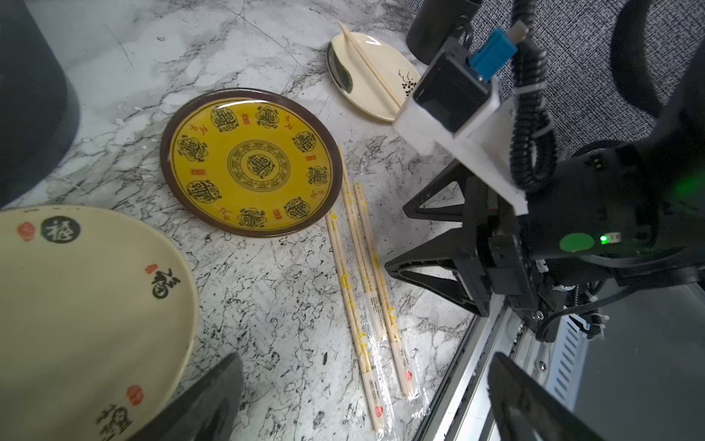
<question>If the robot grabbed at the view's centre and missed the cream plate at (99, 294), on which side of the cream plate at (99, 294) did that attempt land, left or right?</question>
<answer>Right.</answer>
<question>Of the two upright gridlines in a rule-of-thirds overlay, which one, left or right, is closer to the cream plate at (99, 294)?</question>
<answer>Left.</answer>
